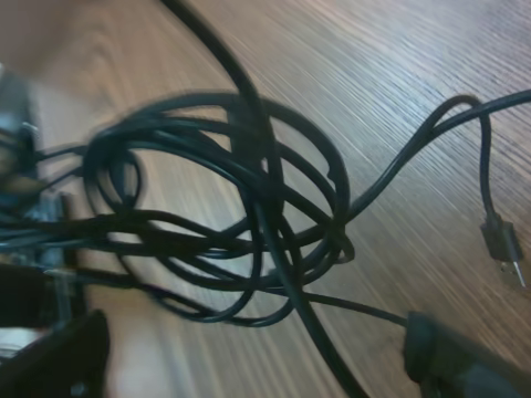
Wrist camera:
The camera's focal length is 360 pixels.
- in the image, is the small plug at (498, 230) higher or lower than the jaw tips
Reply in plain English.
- In the image, the small plug at (498, 230) appears higher than the jaw tips.
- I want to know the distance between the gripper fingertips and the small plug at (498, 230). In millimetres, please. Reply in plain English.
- Close to 138 millimeters.
